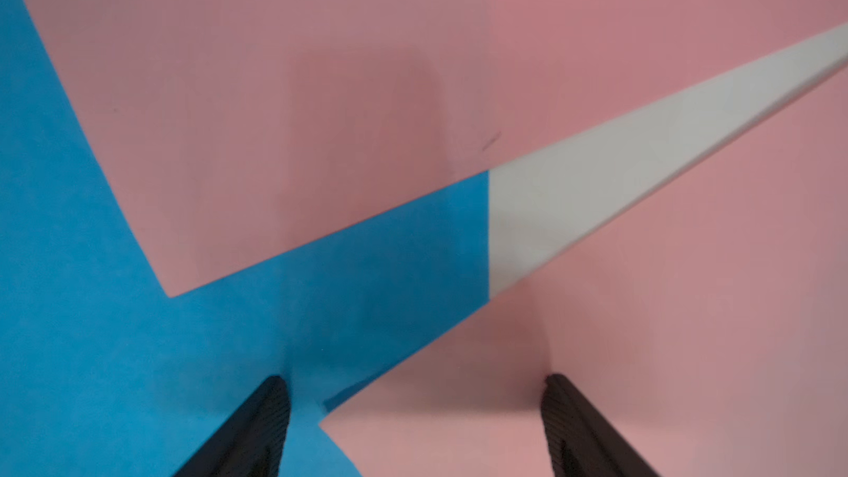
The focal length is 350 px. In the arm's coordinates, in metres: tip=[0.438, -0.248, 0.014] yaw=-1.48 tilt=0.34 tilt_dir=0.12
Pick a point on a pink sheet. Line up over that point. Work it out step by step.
Pink sheet: pixel (310, 54)
Going straight down, the gripper lands at: (421, 379)
Gap right in the image: about -0.027 m
Gap up in the image: about 0.084 m
Image right, in the arm's axes = (cos(yaw), sin(yaw)) = (cos(-1.48), sin(-1.48)) = (0.091, -0.996)
Image up, in the arm's axes = (-sin(yaw), cos(yaw)) = (0.996, 0.091)
Move = gap right * image right + gap up * image up = -0.027 * (0.091, -0.996) + 0.084 * (0.996, 0.091) = (0.081, 0.035) m
Goal = tip + move = (0.438, -0.248) + (0.081, 0.035) = (0.519, -0.213) m
Length of the move = sqrt(0.081^2 + 0.035^2) = 0.088 m
Already lined up (within 0.02 m)? 0.088 >= 0.02, so no
